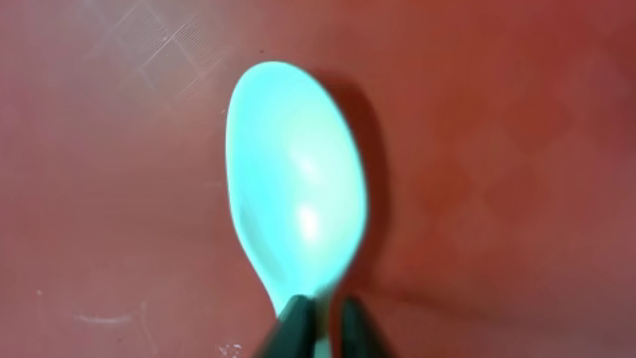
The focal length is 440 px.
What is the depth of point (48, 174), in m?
0.125
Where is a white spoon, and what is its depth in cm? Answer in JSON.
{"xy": [297, 191], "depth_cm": 9.4}
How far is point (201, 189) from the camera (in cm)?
11.5
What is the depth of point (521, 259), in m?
0.101
